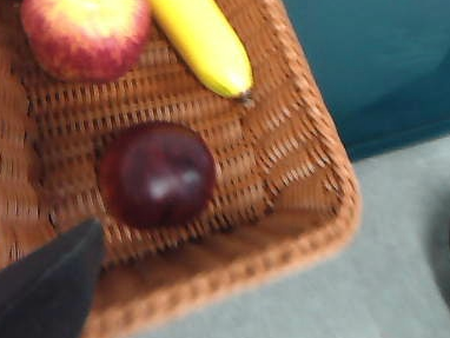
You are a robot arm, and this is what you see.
Answer left or right: which side of the hand is the wicker basket at (308, 127) on in the photo?

right

In the image, does the wicker basket at (308, 127) appear up or down from the red-orange apple?

down

in this photo, which way does the plum have to slide to end up at the red-orange apple: right or left?

left

In the image, going from the red-orange apple to the plum, is the direction up or down?

down

